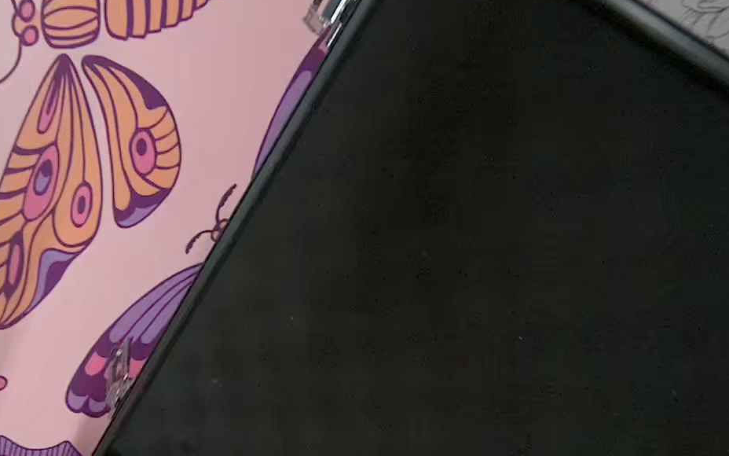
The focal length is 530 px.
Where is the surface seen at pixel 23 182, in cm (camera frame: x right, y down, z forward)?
(-22.3, -2.9, 30.8)

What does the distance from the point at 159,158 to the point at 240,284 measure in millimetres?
190

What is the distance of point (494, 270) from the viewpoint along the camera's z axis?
7.62 inches

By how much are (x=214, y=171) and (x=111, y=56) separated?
0.10 m

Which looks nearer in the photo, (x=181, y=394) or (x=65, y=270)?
(x=181, y=394)

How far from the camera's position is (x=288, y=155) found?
0.19m

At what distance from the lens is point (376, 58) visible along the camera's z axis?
0.18m

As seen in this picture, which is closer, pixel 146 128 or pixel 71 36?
pixel 71 36

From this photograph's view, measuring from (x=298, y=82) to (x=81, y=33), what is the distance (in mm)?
152

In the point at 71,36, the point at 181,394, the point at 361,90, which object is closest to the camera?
the point at 361,90

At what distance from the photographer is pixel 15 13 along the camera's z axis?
0.28m

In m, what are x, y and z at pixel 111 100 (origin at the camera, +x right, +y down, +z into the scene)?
(-0.165, -0.078, 0.321)

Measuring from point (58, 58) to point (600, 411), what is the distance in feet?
1.05

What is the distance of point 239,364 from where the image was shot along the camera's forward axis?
8.33 inches

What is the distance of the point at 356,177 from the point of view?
188mm

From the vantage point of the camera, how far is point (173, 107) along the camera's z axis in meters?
0.34

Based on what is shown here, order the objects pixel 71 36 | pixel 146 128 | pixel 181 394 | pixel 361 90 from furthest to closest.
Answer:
pixel 146 128 → pixel 71 36 → pixel 181 394 → pixel 361 90

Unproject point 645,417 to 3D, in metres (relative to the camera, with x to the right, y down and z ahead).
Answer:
(0.092, 0.061, 0.204)

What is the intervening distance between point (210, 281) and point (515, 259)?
0.11 meters

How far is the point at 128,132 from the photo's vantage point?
1.100 ft

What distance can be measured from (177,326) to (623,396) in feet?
0.54

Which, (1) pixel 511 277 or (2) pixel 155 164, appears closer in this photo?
(1) pixel 511 277

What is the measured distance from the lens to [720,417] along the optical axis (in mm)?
201
